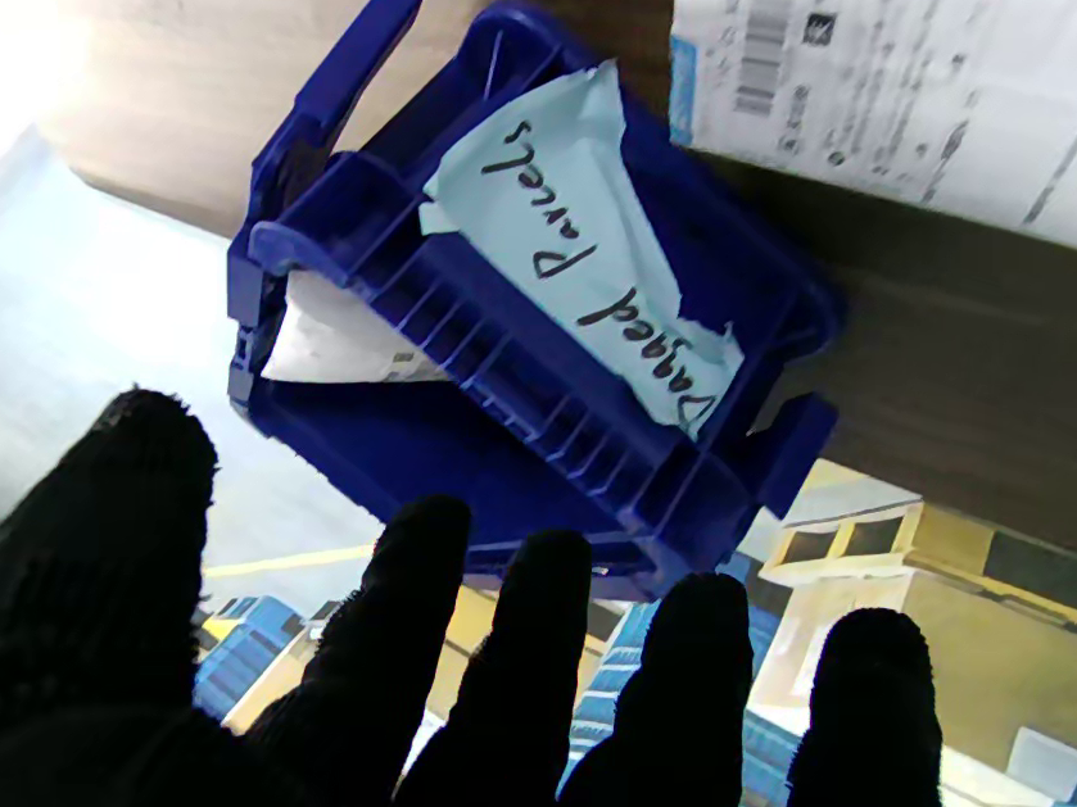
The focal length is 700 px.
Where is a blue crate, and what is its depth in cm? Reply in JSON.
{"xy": [535, 440], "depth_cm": 21.9}
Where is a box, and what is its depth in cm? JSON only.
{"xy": [1026, 87], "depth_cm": 15.5}
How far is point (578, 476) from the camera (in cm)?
22.1
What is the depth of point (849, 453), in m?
0.359
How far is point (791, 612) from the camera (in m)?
0.406
